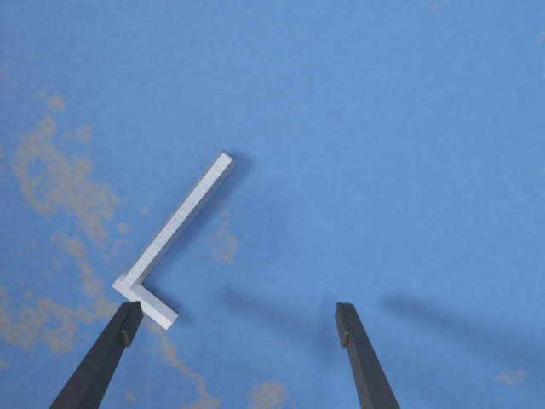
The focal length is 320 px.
### Camera distance of the hex key at pixel (168, 239)?
Estimated at 13.5 cm.

### Does the camera see point (55, 208) from a shorter distance than point (215, 25)?
No

### Point (468, 297) is how far from the camera?
13.6 cm from the camera.

### Give an estimate of the distance between the hex key at pixel (168, 239) and point (510, 218).
roughly 14.0 cm

### camera to point (248, 112) distance pls
Roughly 13.0 cm.

### What's the depth to point (426, 17)?
Depth: 11.7 cm.

### How far back from the lens is point (510, 218)?
The depth is 12.8 cm.

